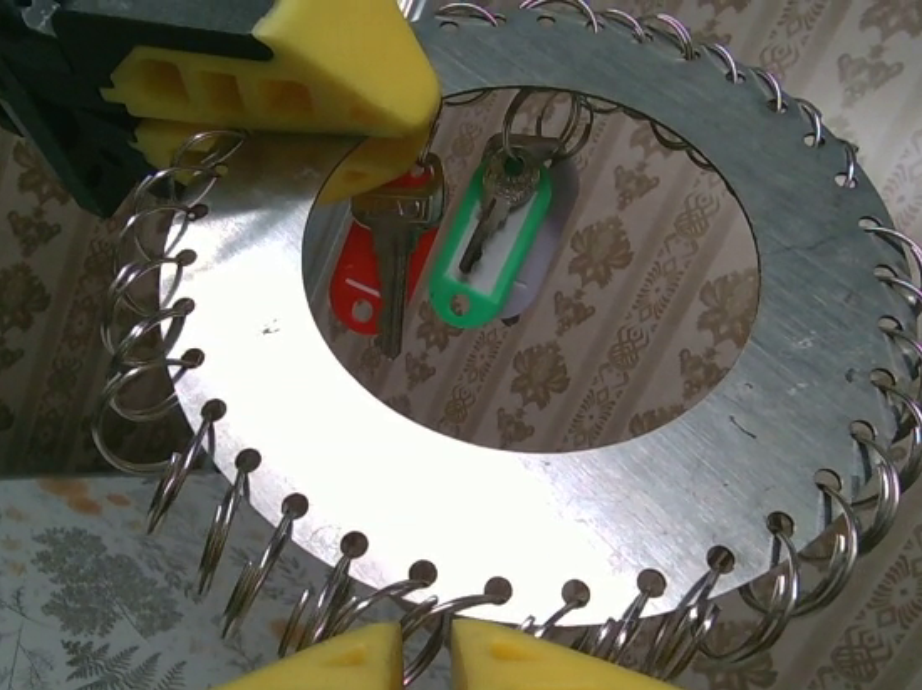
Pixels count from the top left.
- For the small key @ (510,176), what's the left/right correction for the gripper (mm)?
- Should be 21 mm right.
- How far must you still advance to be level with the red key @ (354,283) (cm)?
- Around 9.8 cm to go.
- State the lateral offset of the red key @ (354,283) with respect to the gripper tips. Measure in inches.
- For the red key @ (354,283): 0.7 in left.
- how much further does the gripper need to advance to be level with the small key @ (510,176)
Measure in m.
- The small key @ (510,176) is 0.095 m ahead.
